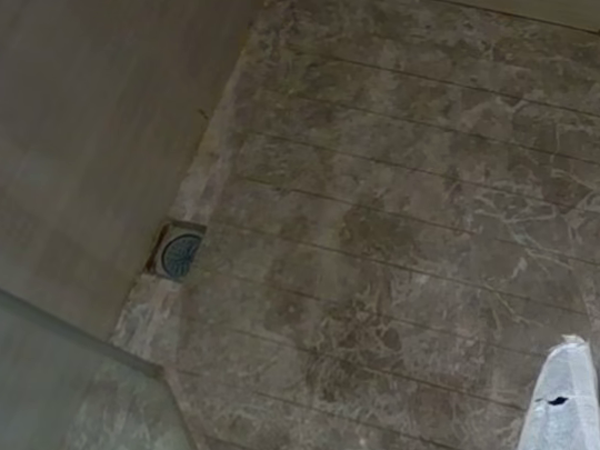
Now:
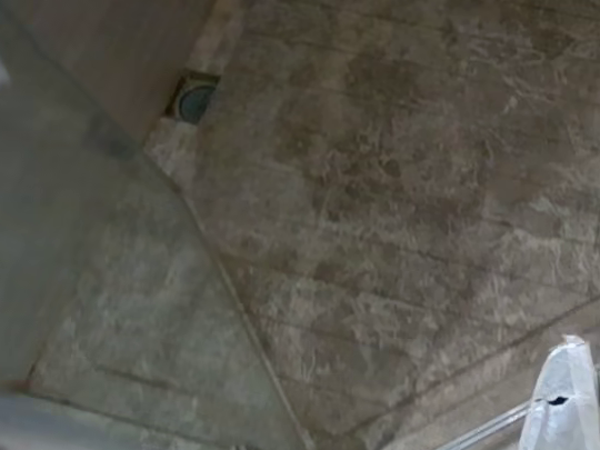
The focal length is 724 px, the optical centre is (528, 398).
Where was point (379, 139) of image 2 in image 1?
[377, 305]
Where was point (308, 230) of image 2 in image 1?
[301, 410]
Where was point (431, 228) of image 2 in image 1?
[434, 410]
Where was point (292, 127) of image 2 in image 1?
[283, 289]
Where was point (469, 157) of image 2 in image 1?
[475, 327]
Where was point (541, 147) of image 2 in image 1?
[553, 317]
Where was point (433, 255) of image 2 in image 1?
[437, 442]
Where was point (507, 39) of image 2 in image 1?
[516, 189]
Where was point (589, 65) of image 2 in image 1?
out of view
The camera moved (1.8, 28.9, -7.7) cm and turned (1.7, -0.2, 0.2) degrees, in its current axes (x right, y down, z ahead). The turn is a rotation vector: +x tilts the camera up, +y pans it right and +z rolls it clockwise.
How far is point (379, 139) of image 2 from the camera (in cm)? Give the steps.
Match in image 1: (377, 305)
Lens distortion: small
Without the rotation = (377, 305) rotated by (-1.7, 0.2, -0.2) degrees = (380, 327)
Shift in y = 327 - 139 = 188 px
Pixels from centre = 327 - 398 = -71 px
Depth = (focal length * move down - pixels from centre * move ahead) / shift = (724 * 28.9 - (-71) * (-7.7)) / 188 = (20923.6 - 546.7) / 188 = 20376.9 / 188 = 108.4 cm
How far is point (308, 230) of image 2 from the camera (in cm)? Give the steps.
Match in image 1: (301, 410)
Lens distortion: small
Without the rotation = (301, 410) rotated by (-1.7, 0.2, -0.2) degrees = (304, 432)
Shift in y = 432 - 230 = 202 px
Pixels from centre = 432 - 398 = 34 px
Depth = (focal length * move down - pixels from centre * move ahead) / shift = (724 * 28.9 - 34 * (-7.7)) / 202 = (20923.6 - (-261.8)) / 202 = 21185.4 / 202 = 104.9 cm
